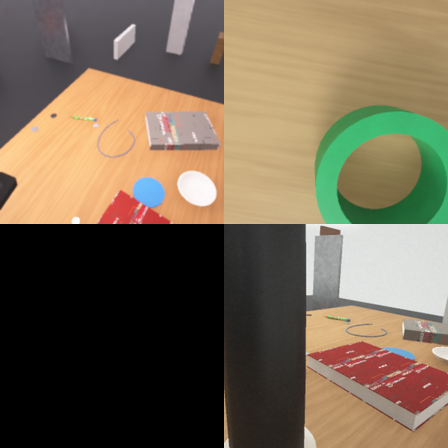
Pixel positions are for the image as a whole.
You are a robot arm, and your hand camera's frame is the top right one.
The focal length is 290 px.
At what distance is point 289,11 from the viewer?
22.7 centimetres

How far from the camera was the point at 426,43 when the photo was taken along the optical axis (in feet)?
0.783

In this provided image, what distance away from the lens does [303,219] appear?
0.245 meters

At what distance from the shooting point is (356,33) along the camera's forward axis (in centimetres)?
23.3

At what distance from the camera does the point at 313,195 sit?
0.244 meters

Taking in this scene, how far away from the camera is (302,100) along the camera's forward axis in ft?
0.770

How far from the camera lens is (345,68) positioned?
0.772 ft
